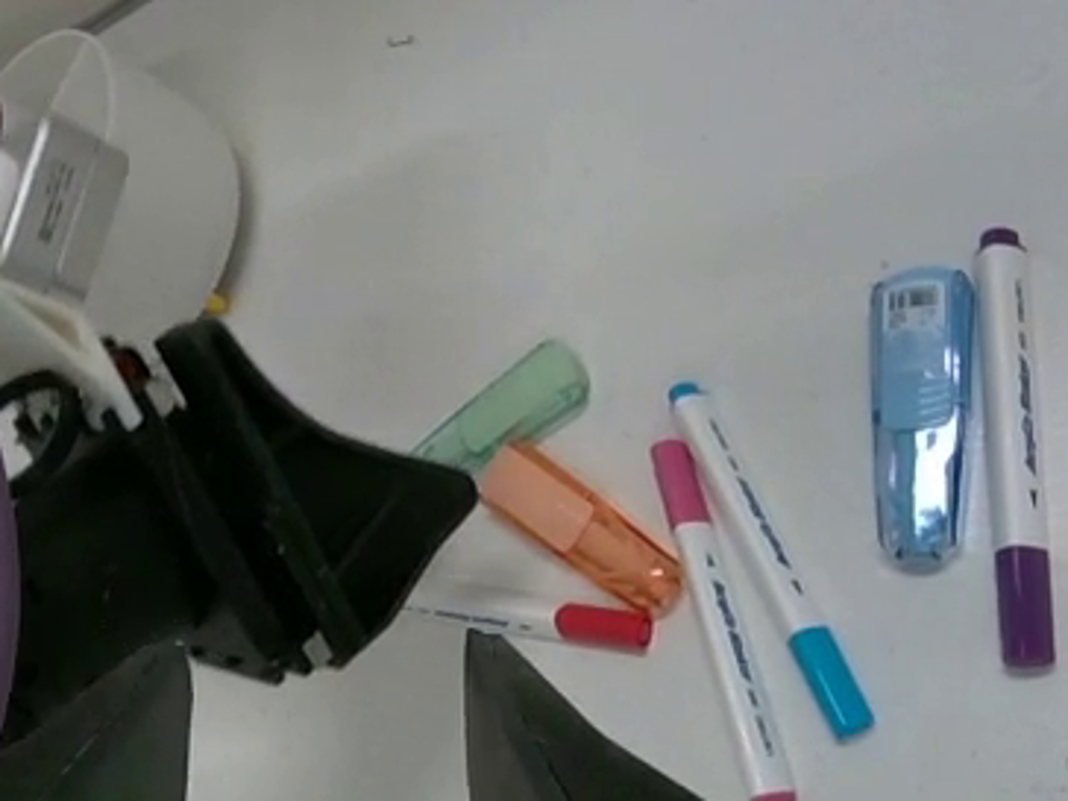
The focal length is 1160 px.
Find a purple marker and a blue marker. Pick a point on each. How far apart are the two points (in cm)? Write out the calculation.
Purple marker: pixel (1010, 371), depth ≈ 31.3 cm
Blue marker: pixel (814, 649), depth ≈ 33.0 cm
Difference across the image ≈ 9.1 cm
Depth difference = 33.0 − 31.3 = 1.7 cm
Total distance = √(difference across the image² + depth difference²) = √(9.1² + 1.7²) = 9.3 cm
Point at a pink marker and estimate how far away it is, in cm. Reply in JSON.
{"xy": [755, 732], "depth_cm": 33.6}
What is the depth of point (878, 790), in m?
0.316
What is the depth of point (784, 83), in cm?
38.9
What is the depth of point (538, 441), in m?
0.419
